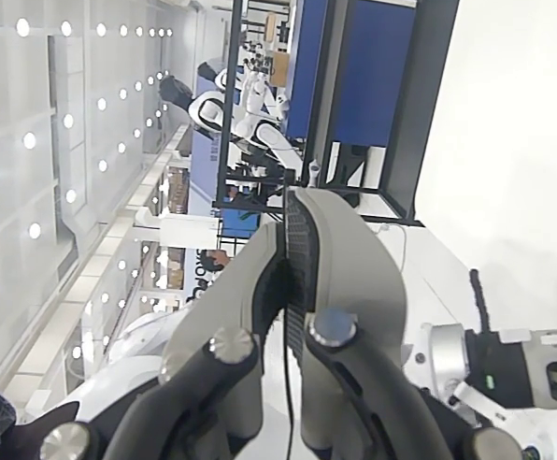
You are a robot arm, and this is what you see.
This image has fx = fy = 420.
The range from the camera to the point at (95, 248) is 5.47m.
The photo places the point at (4, 84) at a depth of 4.07m.
Checking the point at (300, 119) against the point at (494, 42), the farther from the camera turns out to be the point at (300, 119).
Comparing the point at (161, 43) with the point at (97, 303), the object at greater depth is the point at (161, 43).
The scene depth at the point at (104, 49) is 5.32m.
